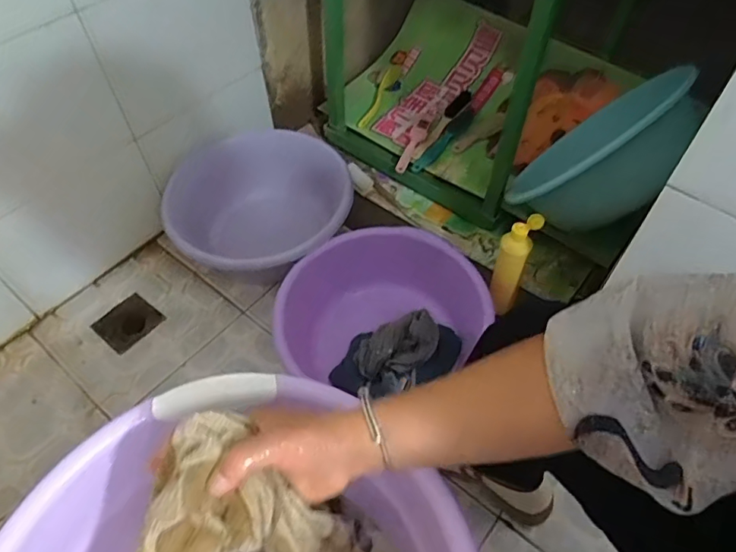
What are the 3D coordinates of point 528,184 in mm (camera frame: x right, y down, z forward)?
(341, -193, 1109)

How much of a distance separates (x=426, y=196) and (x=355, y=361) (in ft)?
1.46

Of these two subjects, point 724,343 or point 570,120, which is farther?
point 570,120

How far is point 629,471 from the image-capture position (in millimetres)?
370

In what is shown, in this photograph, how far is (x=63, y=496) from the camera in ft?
1.49

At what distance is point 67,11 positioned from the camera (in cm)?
82.4

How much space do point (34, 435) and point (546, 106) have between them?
4.073 feet

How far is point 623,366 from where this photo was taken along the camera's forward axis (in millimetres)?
343

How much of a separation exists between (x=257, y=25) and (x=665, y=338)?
3.420 ft

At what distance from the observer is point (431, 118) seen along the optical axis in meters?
1.29

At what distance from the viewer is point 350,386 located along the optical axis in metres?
0.95

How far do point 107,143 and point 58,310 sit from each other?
1.150ft

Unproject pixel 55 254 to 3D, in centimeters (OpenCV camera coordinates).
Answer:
(-60.7, -4.2, 104.2)

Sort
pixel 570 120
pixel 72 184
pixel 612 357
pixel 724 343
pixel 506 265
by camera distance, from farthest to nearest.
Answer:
pixel 570 120, pixel 72 184, pixel 506 265, pixel 612 357, pixel 724 343

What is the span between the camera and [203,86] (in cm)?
115.8

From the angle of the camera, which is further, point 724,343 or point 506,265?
point 506,265

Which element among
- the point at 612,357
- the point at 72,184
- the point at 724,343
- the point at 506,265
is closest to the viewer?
the point at 724,343

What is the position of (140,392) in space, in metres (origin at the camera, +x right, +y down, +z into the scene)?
(-0.411, 0.212, 0.972)

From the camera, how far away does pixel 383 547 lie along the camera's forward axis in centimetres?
55.0

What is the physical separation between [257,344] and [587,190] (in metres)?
0.69

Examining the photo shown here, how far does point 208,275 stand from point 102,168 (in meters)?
0.28

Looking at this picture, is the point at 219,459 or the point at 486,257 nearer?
the point at 219,459

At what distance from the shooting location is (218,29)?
3.557 feet
